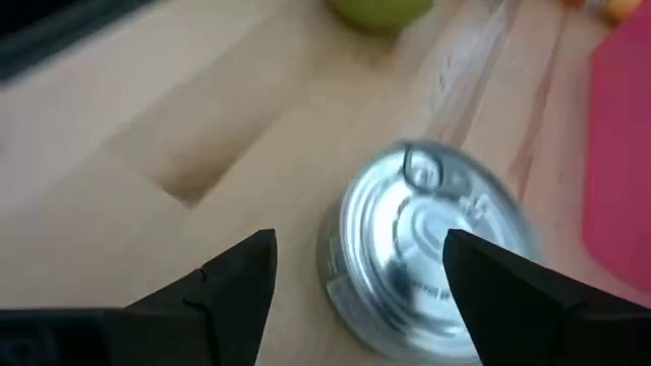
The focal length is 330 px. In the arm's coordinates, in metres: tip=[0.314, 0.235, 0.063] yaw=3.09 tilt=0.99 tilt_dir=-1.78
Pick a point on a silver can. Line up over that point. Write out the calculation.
Silver can: pixel (427, 258)
Spot straight below the gripper: (351, 249)
Offset right in the picture ≈ 0.029 m
Offset up in the picture ≈ -0.002 m
Picture right, in the arm's axes = (cos(yaw), sin(yaw)) = (cos(3.09), sin(3.09)) = (-0.999, 0.052)
Picture up, in the arm's axes = (-sin(yaw), cos(yaw)) = (-0.052, -0.999)
Move = offset right × picture right + offset up × picture up = 0.029 × (-0.999, 0.052) + (-0.002) × (-0.052, -0.999) = (-0.029, 0.004) m
Target = tip + move = (0.314, 0.235) + (-0.029, 0.004) = (0.285, 0.239) m
Distance to move = √((-0.029)² + 0.004²) = 0.029 m
Already lined up (within 0.02 m)? 0.029 ≥ 0.02, so no
